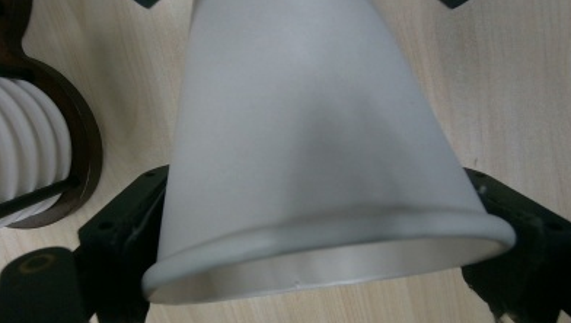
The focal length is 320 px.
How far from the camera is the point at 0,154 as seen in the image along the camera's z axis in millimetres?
139

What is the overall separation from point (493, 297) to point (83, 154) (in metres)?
0.201

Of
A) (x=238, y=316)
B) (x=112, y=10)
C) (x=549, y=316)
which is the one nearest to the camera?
(x=549, y=316)

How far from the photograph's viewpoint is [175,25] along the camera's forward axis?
17.5 centimetres

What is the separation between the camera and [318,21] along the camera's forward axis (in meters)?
0.062

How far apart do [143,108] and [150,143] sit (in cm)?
2.1

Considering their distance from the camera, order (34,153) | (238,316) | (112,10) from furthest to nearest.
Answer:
(238,316) → (112,10) → (34,153)

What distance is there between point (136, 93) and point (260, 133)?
0.161 m

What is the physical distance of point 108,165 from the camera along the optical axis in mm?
194

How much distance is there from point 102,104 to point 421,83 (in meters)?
0.185

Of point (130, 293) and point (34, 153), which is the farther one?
point (34, 153)

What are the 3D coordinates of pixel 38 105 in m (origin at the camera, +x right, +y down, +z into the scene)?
(-0.130, -0.030, 0.163)

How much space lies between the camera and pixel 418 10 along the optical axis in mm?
165

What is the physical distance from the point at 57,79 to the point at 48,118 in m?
0.025

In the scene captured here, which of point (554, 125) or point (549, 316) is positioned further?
point (554, 125)

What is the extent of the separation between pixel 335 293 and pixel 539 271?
0.157 meters

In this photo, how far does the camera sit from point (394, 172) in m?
0.049

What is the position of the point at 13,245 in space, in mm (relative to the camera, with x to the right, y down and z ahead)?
(-186, 57, 213)

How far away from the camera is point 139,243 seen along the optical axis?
62mm

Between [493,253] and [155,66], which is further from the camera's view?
[155,66]

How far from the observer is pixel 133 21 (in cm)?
17.6

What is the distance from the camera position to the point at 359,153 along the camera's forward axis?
49 millimetres

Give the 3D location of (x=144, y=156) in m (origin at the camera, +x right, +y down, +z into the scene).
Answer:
(-0.086, -0.003, 0.191)
